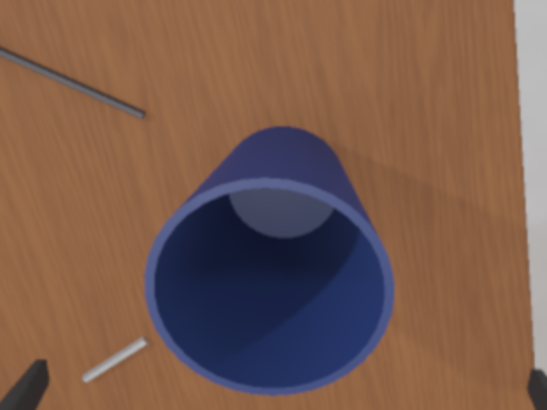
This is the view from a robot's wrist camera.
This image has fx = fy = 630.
Give me the range from the camera to the cup at (270, 270).
Answer: 0.268m
please estimate depth for the point at (2, 116)
Answer: 0.279m
What's the distance from my viewpoint to the point at (423, 76)?
Answer: 0.260m
please estimate depth for the point at (400, 223)
Answer: 0.287m
From the camera, how far is the point at (104, 165)?
Answer: 0.285m
